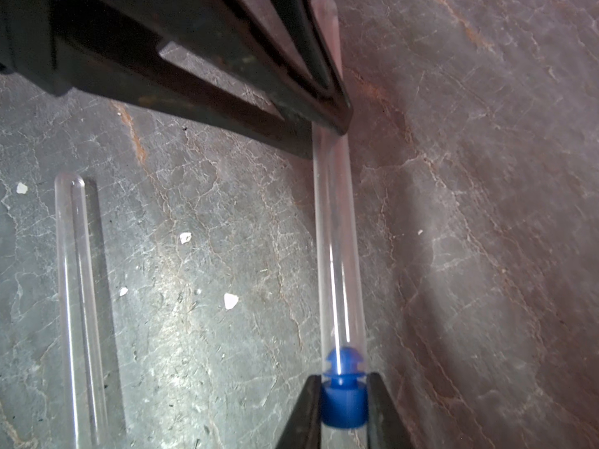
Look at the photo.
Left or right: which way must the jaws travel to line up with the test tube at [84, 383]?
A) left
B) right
A)

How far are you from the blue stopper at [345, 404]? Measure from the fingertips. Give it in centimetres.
1.1 centimetres

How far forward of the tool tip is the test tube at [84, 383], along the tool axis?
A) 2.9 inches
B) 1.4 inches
B)

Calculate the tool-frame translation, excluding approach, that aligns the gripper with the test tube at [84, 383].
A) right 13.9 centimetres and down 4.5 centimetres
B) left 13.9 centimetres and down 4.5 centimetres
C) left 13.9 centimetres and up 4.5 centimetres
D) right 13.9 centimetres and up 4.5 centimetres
B)

